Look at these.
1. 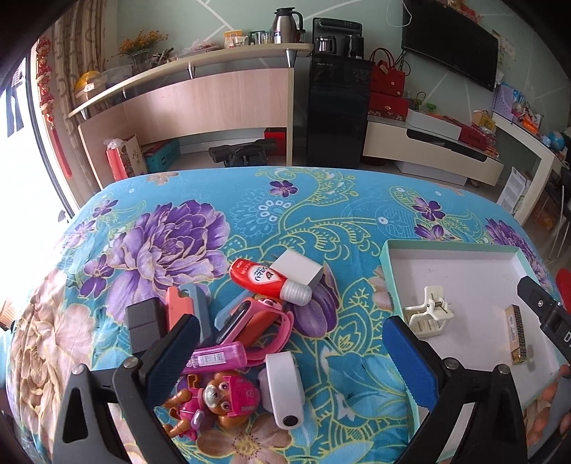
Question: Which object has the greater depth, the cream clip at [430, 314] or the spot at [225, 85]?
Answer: spot at [225, 85]

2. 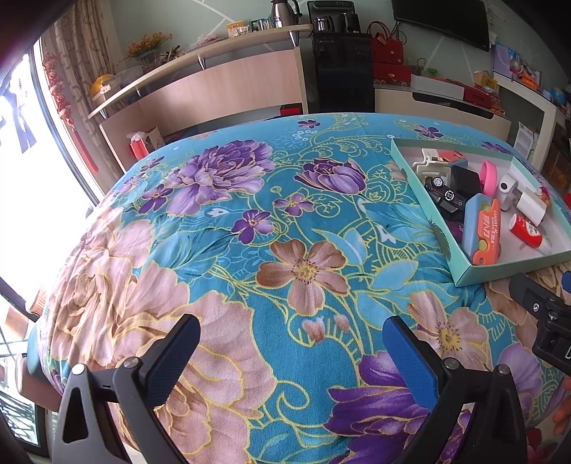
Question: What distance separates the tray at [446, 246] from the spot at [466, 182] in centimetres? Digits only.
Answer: 10.9

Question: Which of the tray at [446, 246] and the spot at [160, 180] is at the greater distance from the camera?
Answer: spot at [160, 180]

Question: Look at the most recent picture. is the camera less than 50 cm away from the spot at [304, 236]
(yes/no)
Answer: Yes.

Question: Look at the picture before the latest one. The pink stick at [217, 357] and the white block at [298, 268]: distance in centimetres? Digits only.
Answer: 11.1

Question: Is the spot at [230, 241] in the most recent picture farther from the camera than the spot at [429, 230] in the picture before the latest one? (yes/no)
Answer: No.

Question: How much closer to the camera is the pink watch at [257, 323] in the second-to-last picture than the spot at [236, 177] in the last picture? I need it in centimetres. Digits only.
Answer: 11.7

